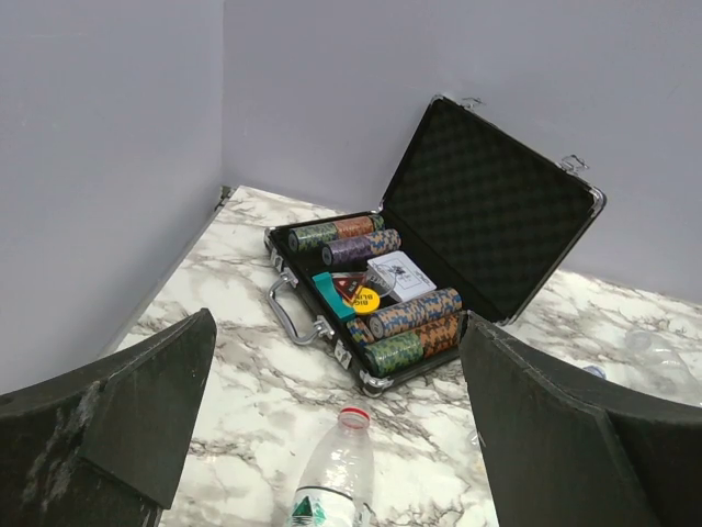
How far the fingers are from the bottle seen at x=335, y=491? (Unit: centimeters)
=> 25.6 cm
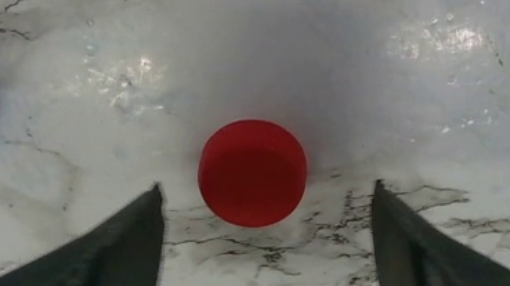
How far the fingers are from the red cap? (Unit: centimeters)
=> 1.2 cm
